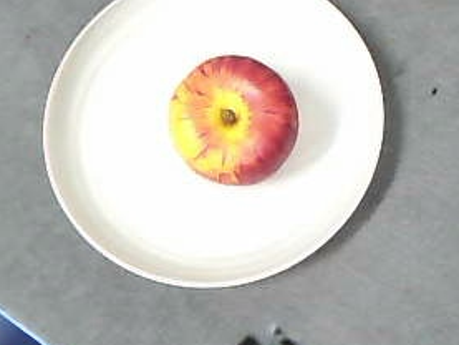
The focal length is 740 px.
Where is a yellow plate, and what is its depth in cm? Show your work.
Position in the image: (121, 194)
Endpoints: (45, 126), (381, 126)
Size in pixels = 381 - 45 = 336 px
Real size ≈ 19.7 cm
Depth = focal length · real size / size in pixels = 740 · 19.7 / 336 = 43.4 cm
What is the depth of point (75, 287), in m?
0.44
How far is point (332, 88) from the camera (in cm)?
45.0
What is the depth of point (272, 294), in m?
0.43
